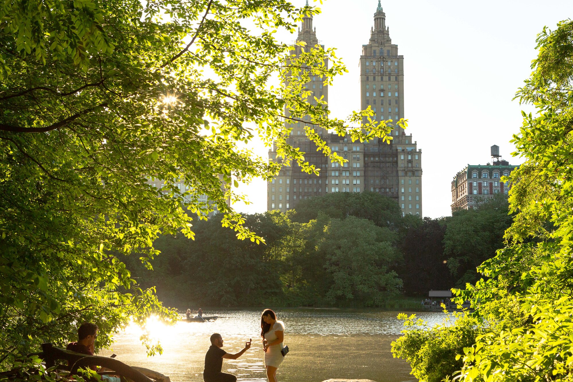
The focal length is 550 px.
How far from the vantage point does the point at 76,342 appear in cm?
653

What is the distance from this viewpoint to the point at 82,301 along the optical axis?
7.07 m

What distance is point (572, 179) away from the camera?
17.5ft

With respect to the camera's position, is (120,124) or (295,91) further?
(295,91)

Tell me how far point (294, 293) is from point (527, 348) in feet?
210

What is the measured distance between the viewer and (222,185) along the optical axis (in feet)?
25.5

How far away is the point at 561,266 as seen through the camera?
5.54 m

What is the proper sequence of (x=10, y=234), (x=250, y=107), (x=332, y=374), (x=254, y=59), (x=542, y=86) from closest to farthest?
1. (x=10, y=234)
2. (x=250, y=107)
3. (x=254, y=59)
4. (x=542, y=86)
5. (x=332, y=374)

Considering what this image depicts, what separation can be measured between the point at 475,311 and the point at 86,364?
257 inches

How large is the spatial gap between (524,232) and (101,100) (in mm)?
10053

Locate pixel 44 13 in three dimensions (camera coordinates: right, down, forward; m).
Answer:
(-1.38, -1.01, 3.15)

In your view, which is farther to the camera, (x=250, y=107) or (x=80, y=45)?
(x=250, y=107)

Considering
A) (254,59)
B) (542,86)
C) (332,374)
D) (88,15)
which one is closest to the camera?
(88,15)

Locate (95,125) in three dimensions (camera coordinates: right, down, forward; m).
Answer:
(-1.80, -0.62, 5.20)

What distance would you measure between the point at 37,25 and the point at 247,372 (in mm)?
13641

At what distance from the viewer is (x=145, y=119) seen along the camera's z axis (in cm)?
509

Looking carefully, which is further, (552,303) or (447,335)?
(447,335)

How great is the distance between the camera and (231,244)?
65933mm

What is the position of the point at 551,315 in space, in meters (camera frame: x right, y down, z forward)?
(1.84, 0.87, 3.85)

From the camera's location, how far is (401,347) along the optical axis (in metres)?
9.22

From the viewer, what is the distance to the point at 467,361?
4.50 m

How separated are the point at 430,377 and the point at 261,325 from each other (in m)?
2.72

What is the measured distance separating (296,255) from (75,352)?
64.8m
